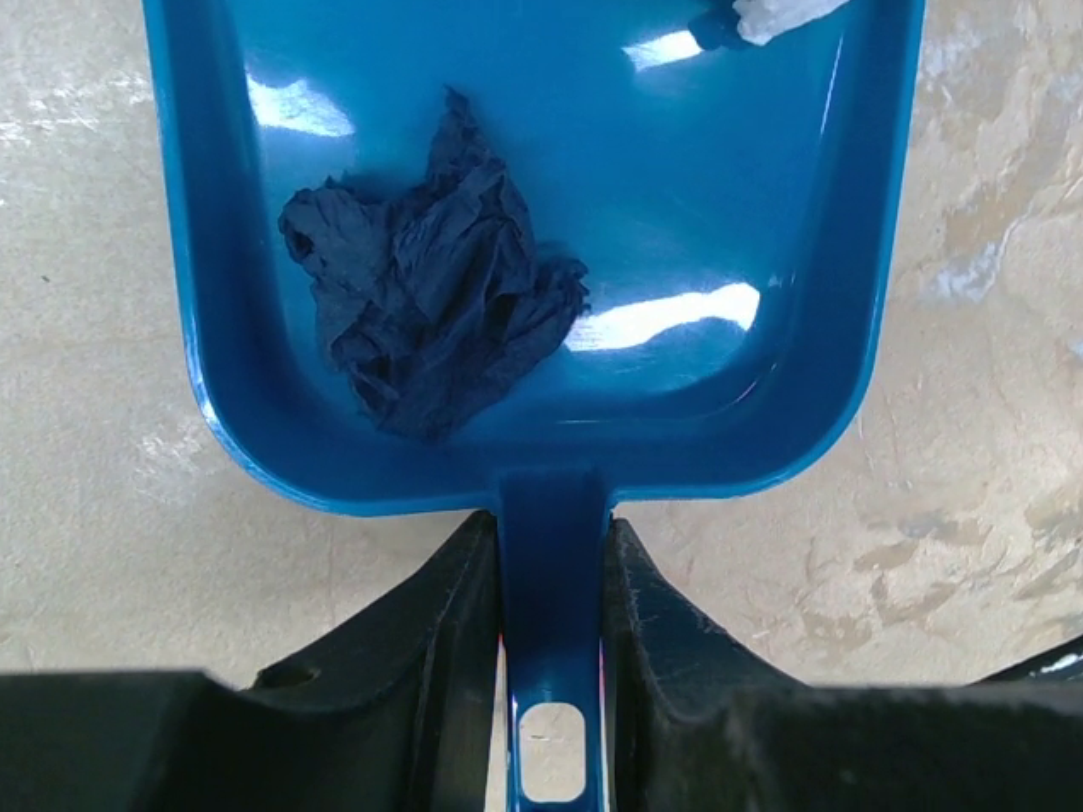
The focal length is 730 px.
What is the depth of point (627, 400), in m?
0.152
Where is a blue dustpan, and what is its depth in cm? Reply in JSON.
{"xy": [741, 251], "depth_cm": 14.8}
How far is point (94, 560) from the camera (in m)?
0.144
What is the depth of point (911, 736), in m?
0.031
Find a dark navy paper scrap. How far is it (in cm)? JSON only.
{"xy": [436, 295], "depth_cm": 12.8}
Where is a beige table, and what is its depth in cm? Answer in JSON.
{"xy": [11, 421], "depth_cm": 13.0}
